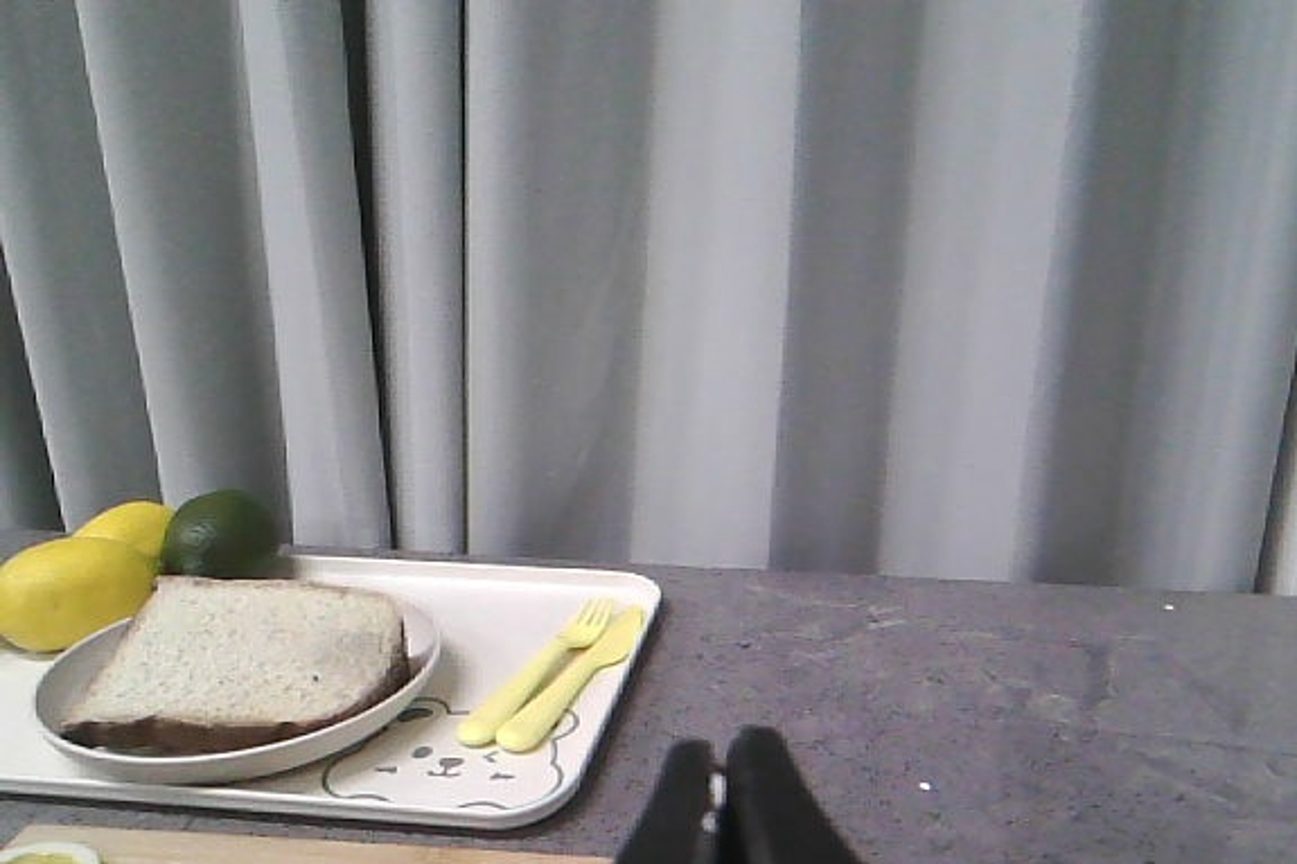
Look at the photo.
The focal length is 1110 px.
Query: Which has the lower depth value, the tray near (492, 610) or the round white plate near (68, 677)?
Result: the round white plate
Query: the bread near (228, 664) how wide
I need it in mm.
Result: 141 millimeters
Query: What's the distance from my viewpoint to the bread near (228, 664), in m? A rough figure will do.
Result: 0.55 meters
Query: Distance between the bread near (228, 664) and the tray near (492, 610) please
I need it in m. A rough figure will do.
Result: 0.19 meters
